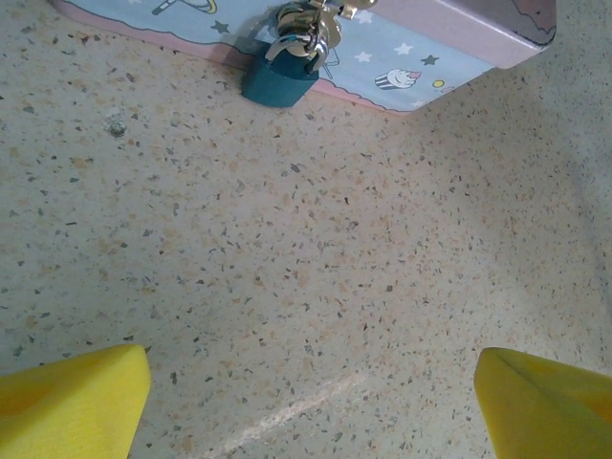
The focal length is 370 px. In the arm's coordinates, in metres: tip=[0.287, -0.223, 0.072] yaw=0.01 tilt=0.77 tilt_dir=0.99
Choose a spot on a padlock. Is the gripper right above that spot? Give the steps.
Padlock: pixel (279, 76)
Spot straight below the gripper: (237, 335)
Error right in the picture ≈ 0.005 m
Error up in the picture ≈ 0.098 m
Picture right, in the arm's axes = (cos(yaw), sin(yaw)) = (cos(0.01), sin(0.01)) = (1.000, 0.010)
Picture up, in the arm's axes = (-sin(yaw), cos(yaw)) = (-0.010, 1.000)
Move = error right × picture right + error up × picture up = 0.005 × (1.000, 0.010) + 0.098 × (-0.010, 1.000) = (0.004, 0.098) m
Target = tip + move = (0.287, -0.223) + (0.004, 0.098) = (0.291, -0.125) m
Length of the move = √(0.004² + 0.098²) = 0.098 m
Lined up (within 0.02 m)? 0.098 ≥ 0.02, so no
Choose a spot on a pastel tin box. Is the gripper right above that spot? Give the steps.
Pastel tin box: pixel (404, 52)
Spot straight below the gripper: (237, 335)
Error right in the picture ≈ 0.046 m
Error up in the picture ≈ 0.107 m
Picture right, in the arm's axes = (cos(yaw), sin(yaw)) = (cos(0.01), sin(0.01)) = (1.000, 0.010)
Picture up, in the arm's axes = (-sin(yaw), cos(yaw)) = (-0.010, 1.000)
Move = error right × picture right + error up × picture up = 0.046 × (1.000, 0.010) + 0.107 × (-0.010, 1.000) = (0.045, 0.107) m
Target = tip + move = (0.287, -0.223) + (0.045, 0.107) = (0.332, -0.116) m
Length of the move = √(0.045² + 0.107²) = 0.116 m
Lined up (within 0.02 m)? 0.116 ≥ 0.02, so no
